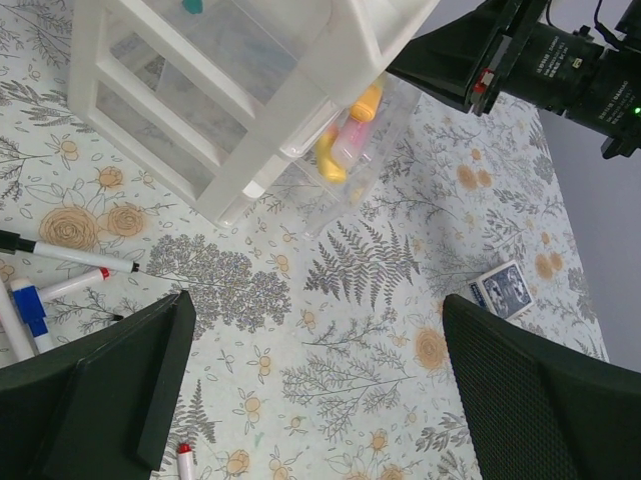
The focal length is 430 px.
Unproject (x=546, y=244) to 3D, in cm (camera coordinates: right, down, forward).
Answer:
(35.0, 0.7, 66.2)

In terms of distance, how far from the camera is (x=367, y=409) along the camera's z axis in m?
0.407

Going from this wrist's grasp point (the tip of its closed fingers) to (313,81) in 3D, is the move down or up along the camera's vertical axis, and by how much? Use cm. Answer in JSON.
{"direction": "up", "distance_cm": 10.5}

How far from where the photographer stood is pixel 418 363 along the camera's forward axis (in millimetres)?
457

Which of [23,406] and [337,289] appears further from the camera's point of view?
[337,289]

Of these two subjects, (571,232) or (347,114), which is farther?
(571,232)

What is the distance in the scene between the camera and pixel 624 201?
28.23 inches

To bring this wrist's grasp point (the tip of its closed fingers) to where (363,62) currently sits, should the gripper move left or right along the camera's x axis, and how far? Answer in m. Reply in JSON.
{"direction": "right", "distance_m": 0.022}

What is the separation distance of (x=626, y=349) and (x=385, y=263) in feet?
1.662

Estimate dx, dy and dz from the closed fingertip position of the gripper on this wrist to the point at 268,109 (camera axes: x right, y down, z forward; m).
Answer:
(-0.029, -0.098, 0.109)

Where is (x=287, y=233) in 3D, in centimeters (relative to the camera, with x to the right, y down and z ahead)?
(-3.2, -0.6, 42.7)

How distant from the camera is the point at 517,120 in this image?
0.741 m

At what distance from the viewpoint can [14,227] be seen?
308 millimetres

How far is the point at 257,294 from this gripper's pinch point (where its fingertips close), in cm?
24.7

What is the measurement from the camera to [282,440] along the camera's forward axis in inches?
14.05

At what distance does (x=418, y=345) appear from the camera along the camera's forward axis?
0.465 metres

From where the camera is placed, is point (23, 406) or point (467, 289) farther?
point (467, 289)

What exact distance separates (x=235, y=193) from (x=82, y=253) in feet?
0.397

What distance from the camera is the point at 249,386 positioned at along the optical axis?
35.8cm

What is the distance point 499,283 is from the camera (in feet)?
1.777

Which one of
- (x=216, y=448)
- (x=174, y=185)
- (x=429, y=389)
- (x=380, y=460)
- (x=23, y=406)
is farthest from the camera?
(x=429, y=389)

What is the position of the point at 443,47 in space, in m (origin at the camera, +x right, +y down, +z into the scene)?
(0.101, -0.159, 0.354)

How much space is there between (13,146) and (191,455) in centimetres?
26.8

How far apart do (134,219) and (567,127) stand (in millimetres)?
788

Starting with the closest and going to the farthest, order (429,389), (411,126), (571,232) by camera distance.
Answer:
(429,389)
(411,126)
(571,232)

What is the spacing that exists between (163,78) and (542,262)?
0.579 metres

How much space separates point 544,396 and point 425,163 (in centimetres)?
51.9
